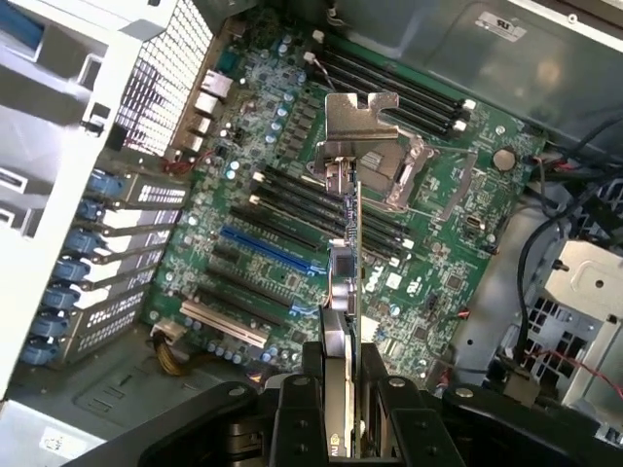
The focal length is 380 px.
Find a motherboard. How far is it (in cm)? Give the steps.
Location: (240, 279)
Edges: (199, 162), (478, 283)
Size in pixels = √((478 - 199)² + (283 - 162)²) = 304 px
Physical size ≈ 28.6 cm
Depth = focal length · physical size / size in pixels = 380 · 28.6 / 304 = 35.8 cm
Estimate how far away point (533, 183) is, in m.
0.361
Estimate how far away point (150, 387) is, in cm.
29.4
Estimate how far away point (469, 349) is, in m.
0.376
